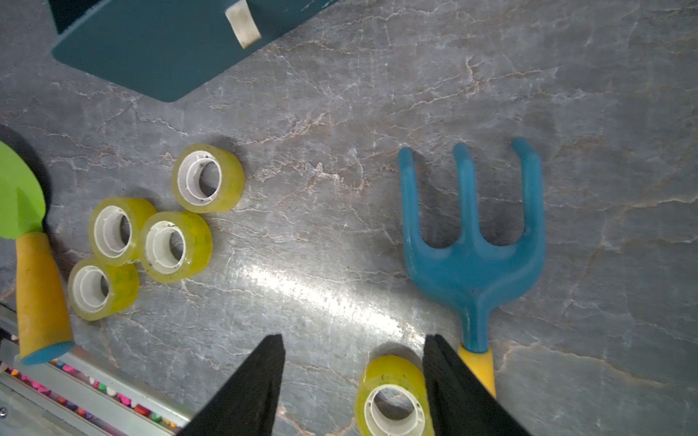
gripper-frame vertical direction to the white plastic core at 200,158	Up
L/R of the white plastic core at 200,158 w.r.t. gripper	Left
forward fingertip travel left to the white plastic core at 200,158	0.108 m
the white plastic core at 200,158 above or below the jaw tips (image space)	Above
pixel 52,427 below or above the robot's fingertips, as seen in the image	Below
